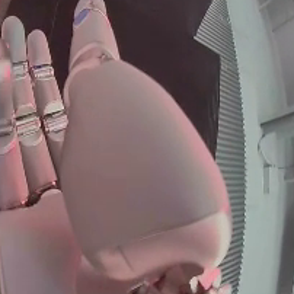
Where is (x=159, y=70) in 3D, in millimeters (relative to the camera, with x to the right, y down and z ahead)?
(78, -346, 1108)

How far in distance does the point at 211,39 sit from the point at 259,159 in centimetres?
110.9

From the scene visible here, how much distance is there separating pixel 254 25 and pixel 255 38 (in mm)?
159

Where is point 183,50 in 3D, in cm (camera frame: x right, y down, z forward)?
(26.0, -48.9, 122.8)

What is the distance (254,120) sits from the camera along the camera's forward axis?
6.454ft

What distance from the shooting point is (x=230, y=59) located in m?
1.812

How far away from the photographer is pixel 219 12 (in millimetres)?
1769

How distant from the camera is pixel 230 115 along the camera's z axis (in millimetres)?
1758

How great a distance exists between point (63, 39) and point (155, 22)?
0.574 m

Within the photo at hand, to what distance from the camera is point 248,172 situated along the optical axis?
187.0cm

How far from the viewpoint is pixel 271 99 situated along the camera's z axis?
7.260 feet

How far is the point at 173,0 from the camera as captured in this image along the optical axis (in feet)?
3.440

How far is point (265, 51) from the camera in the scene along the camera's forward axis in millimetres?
2254

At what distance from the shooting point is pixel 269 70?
226.4cm

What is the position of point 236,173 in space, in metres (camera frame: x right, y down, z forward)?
(0.814, 0.228, 1.786)
